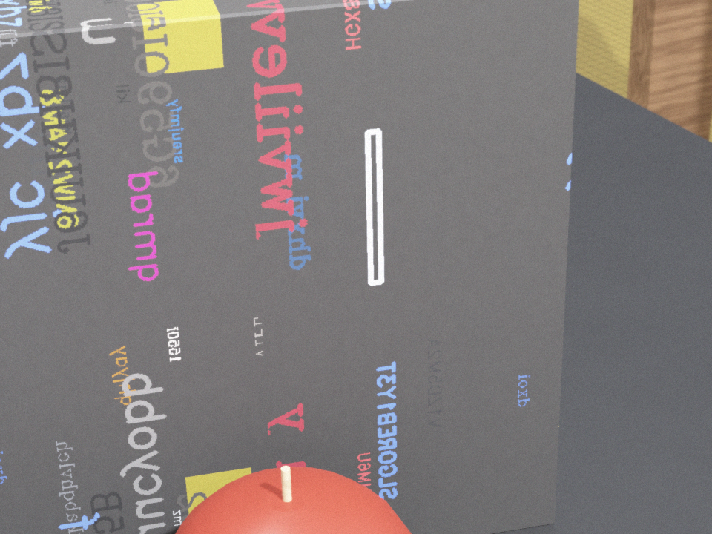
(1) What's the depth to point (90, 318)? (Unit: centimetres) Answer in a sentence.
Solution: From the look of it, point (90, 318) is 43.2 cm from the camera.
(2) Give the depth of point (363, 498) relative to the camera. (Unit: centimetres) Answer in a sentence.
Solution: In this image, the depth of point (363, 498) is roughly 41.4 cm.
(3) Estimate the distance that separates point (363, 498) and point (90, 318). (Unit: centimetres) Tell me briefly.
Solution: Point (363, 498) and point (90, 318) are 9.5 cm apart.
